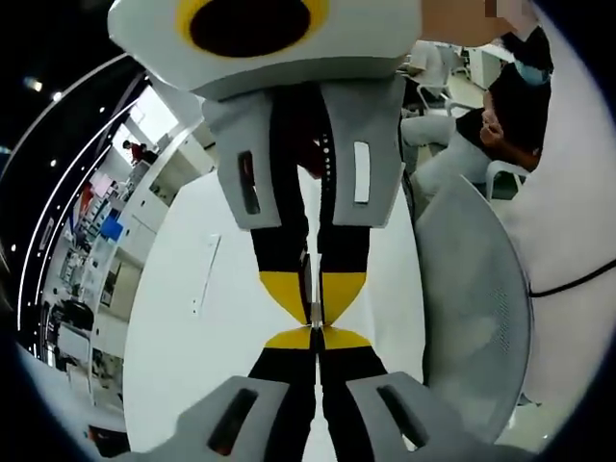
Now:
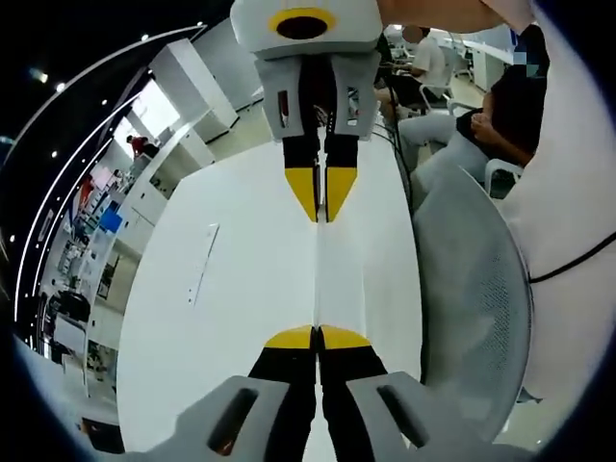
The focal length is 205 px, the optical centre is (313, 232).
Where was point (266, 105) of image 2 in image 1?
moved
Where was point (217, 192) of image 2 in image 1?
[217, 200]
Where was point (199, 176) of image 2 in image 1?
[199, 184]
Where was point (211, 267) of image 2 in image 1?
[214, 276]
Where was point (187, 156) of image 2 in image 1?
[186, 162]
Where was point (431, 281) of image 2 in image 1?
[433, 287]
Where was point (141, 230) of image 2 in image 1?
[143, 238]
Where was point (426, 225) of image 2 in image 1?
[428, 232]
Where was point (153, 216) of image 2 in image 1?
[154, 223]
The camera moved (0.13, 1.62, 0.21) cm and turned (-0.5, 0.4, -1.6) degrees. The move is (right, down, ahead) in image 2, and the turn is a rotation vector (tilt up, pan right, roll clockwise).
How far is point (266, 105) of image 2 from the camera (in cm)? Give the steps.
Same point in image 1: it moved, so can't triangulate
Estimated depth ≈ 12.0 cm
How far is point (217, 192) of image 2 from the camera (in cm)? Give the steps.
Same point in image 1: (217, 200)
Lens distortion: too large to triangulate
Estimated depth ≈ 76.8 cm
